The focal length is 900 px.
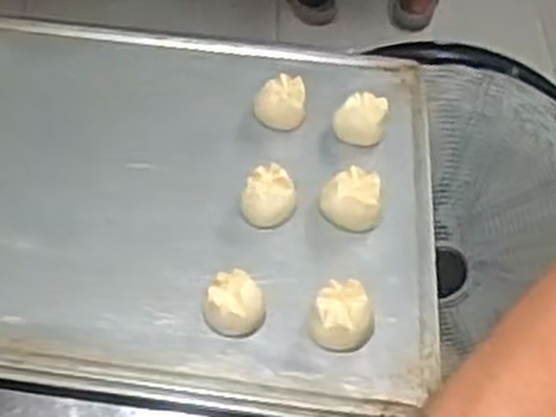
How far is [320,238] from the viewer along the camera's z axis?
2.238 feet

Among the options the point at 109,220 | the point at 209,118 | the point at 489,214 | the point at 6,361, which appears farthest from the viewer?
the point at 489,214

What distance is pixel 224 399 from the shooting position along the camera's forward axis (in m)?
0.595

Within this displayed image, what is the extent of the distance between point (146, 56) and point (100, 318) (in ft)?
0.840

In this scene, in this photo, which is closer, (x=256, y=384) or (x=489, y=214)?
(x=256, y=384)

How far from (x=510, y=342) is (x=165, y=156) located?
361 mm

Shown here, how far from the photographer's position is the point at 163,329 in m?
0.620

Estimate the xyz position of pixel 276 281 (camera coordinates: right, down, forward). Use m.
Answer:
(-0.002, 0.052, 0.650)

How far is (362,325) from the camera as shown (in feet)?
2.002

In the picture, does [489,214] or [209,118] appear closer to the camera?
[209,118]

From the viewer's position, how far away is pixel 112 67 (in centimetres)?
76.1

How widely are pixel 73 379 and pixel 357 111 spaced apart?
0.304 m

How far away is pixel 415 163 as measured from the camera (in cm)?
72.6

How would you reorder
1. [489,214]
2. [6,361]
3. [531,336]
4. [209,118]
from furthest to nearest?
1. [489,214]
2. [209,118]
3. [6,361]
4. [531,336]

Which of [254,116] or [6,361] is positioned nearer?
[6,361]

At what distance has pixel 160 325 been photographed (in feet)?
2.041

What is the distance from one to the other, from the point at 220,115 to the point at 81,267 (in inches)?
7.12

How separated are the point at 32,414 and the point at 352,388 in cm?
21.0

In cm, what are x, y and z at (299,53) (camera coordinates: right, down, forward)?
(1.8, -13.5, 79.0)

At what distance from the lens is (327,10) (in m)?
2.008

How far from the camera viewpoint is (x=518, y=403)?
0.418m

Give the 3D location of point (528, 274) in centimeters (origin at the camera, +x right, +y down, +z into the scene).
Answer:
(34.2, 8.9, 131.0)

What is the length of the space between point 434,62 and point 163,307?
67.2 centimetres
